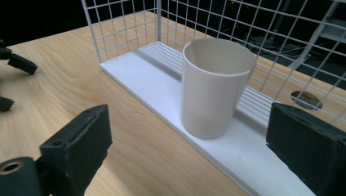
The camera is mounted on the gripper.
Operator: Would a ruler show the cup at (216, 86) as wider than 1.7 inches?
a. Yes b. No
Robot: a.
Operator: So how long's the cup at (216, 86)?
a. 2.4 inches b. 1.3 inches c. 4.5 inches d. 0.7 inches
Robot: c.
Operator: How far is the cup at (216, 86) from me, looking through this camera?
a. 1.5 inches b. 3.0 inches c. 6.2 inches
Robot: c.
